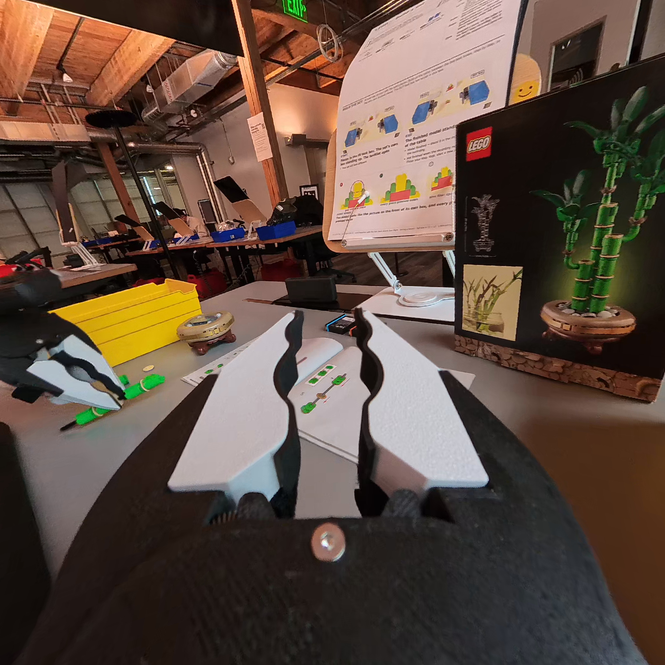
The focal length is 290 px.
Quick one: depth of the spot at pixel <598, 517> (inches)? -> about 7.4 in
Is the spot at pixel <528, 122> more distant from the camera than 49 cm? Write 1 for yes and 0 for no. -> 0
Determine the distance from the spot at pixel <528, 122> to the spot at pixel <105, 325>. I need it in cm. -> about 65.8 cm
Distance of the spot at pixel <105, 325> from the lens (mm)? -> about 526 mm
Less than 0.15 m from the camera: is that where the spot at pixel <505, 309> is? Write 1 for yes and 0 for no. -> 0
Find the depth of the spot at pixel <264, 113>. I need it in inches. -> about 130.4 in
